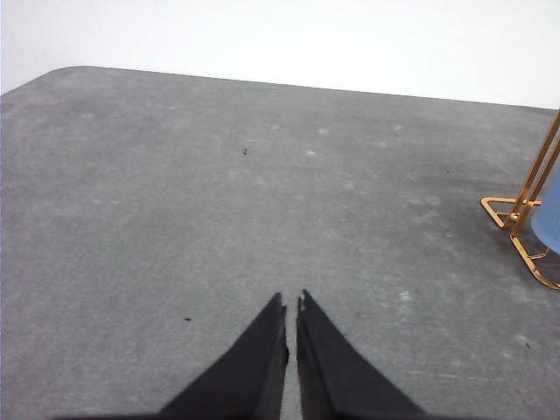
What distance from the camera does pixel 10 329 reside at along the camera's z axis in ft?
0.768

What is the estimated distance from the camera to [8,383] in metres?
0.206

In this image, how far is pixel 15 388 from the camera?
204 millimetres

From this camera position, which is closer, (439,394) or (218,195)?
(439,394)

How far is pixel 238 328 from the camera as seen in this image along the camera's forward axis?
0.249m

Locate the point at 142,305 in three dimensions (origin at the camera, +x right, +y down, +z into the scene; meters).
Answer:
(-0.096, 0.062, 0.258)

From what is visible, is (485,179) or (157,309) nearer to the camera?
(157,309)

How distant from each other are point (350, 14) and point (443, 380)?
0.574 metres

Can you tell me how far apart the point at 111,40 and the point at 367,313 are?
0.638 m

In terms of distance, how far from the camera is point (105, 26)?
656 millimetres

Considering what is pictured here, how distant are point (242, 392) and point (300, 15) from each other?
66.1cm

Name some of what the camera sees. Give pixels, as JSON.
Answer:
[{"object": "rack", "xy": [524, 210]}]

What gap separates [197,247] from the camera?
31.1 cm

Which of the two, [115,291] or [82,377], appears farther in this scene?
[115,291]

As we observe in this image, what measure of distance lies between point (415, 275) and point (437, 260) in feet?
0.099

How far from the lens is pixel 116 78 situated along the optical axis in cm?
64.3

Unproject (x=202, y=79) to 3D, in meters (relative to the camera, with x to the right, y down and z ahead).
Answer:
(-0.152, -0.223, 0.682)

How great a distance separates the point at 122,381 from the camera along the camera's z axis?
213mm
